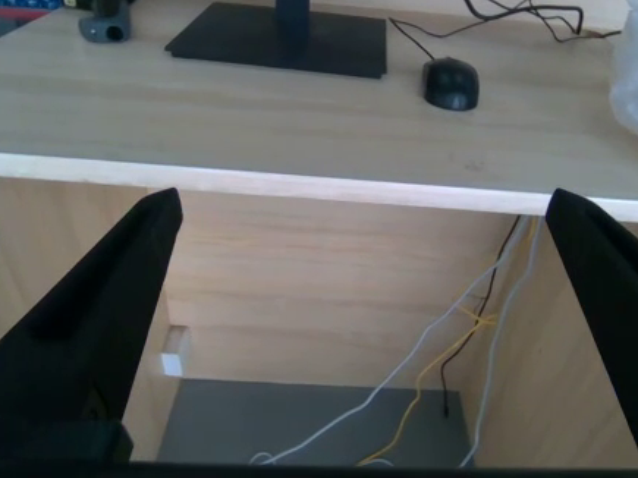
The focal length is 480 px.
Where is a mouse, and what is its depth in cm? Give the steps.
Position in the image: (452, 79)
Edge pixels: (423, 84), (478, 84)
Size in pixels = 478 - 423 = 55 px
Actual size ≈ 5.1 cm
Depth = focal length · actual size / size in pixels = 480 · 5.1 / 55 = 44.5 cm
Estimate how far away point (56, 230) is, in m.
0.606
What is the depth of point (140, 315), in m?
0.102
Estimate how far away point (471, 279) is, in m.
1.010
